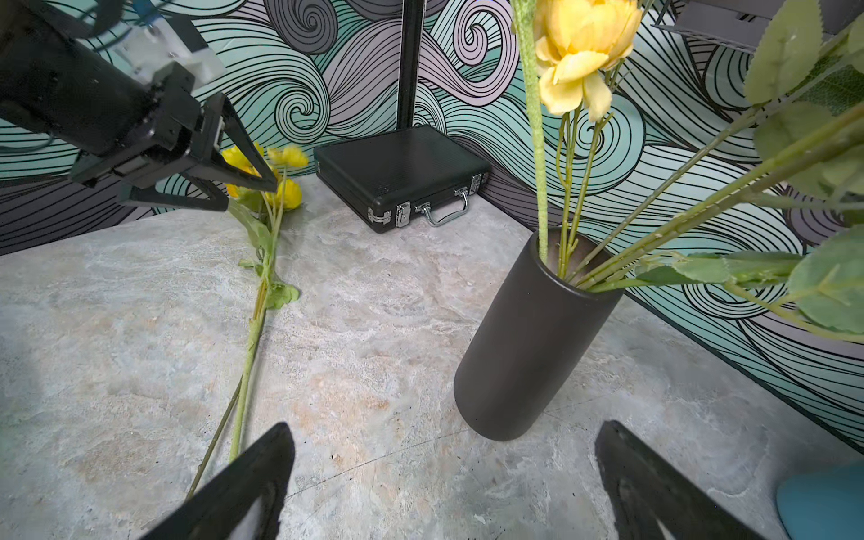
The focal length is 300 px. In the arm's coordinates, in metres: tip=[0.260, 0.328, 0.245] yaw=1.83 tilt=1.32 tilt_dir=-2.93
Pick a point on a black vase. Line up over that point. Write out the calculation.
Black vase: at (532, 336)
Going straight down, the gripper lands: below the image
Gap right in the image ≈ 0.086 m
Gap up in the image ≈ 0.106 m
Image right, in the arm's axes = (cos(yaw), sin(yaw)) = (cos(1.83), sin(1.83)) = (-0.256, 0.967)
Image up, in the arm's axes = (-sin(yaw), cos(yaw)) = (-0.967, -0.256)
Move = gap right × image right + gap up × image up = 0.086 × (-0.256, 0.967) + 0.106 × (-0.967, -0.256) = (-0.125, 0.056) m
Goal = tip + move = (0.260, 0.328) + (-0.125, 0.056) = (0.135, 0.384) m
Distance to move = √((-0.125)² + 0.056²) = 0.137 m
Lined up before the move (within 0.02 m)? 0.137 ≥ 0.02, so no
